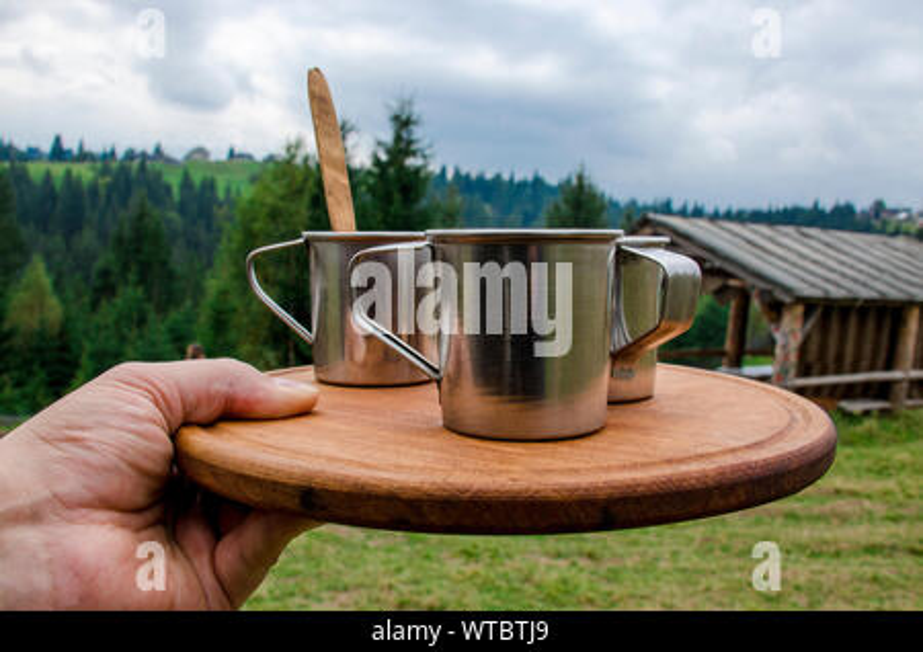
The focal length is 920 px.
- Would you say the wooden spoon or the wooden tray is farther from the camera? Return JSON.
- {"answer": "wooden spoon"}
- How far is the stainless steel mug near (517,329) from me, looking through this camera (centimetres)? Return JSON.
- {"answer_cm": 37.4}
- How far away from the viewer does point (511,486) sit (centimetres)? Return JSON.
- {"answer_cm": 33.3}
- How far away from the viewer does point (472,433) sit (centimetres)? Return JSON.
- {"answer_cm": 38.7}
- More than 20 centimetres between the camera and point (499,388)? Return JSON.
- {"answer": true}
